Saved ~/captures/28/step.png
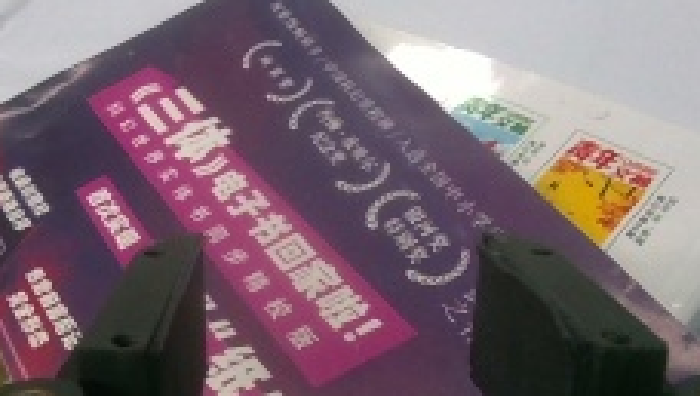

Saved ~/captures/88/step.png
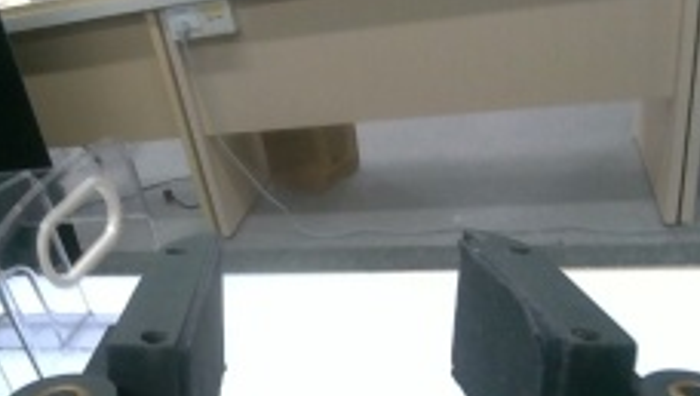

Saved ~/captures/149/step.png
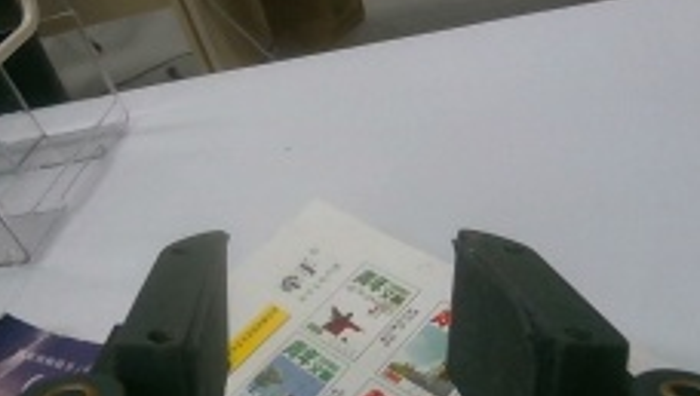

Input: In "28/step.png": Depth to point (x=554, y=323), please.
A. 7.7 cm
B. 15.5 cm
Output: A. 7.7 cm
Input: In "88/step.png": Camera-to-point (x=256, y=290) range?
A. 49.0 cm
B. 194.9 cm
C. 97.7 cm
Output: A. 49.0 cm
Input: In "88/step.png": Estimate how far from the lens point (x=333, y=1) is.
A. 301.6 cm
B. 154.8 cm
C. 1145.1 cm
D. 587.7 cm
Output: B. 154.8 cm
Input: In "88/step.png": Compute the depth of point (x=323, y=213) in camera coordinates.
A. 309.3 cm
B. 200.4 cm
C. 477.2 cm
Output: B. 200.4 cm
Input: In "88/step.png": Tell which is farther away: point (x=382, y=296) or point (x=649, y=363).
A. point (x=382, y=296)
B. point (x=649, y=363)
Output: A. point (x=382, y=296)
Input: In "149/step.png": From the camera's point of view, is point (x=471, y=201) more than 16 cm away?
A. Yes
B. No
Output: A. Yes
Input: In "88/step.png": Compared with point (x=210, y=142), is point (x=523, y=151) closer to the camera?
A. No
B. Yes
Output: A. No
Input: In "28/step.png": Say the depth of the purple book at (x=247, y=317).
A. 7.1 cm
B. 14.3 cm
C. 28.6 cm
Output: B. 14.3 cm
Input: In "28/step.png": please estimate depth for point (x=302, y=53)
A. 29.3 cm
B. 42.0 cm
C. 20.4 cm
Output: C. 20.4 cm
